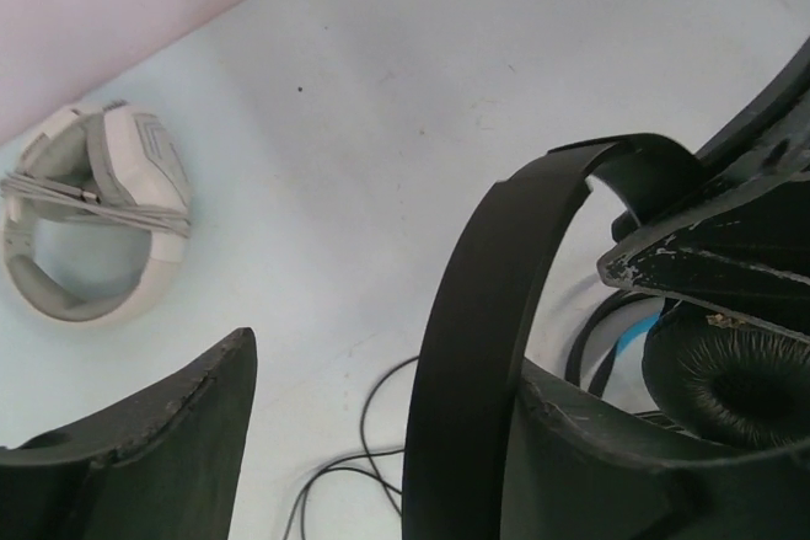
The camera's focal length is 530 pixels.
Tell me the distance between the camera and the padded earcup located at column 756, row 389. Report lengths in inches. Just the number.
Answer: 6.5
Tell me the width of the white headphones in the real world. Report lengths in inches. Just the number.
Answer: 6.8
